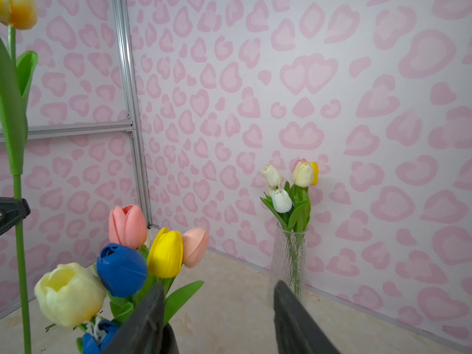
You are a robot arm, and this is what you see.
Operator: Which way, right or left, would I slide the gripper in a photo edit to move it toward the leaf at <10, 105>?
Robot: left
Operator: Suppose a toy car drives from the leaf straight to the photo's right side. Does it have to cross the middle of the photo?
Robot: yes
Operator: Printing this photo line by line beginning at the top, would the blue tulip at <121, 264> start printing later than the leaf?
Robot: yes
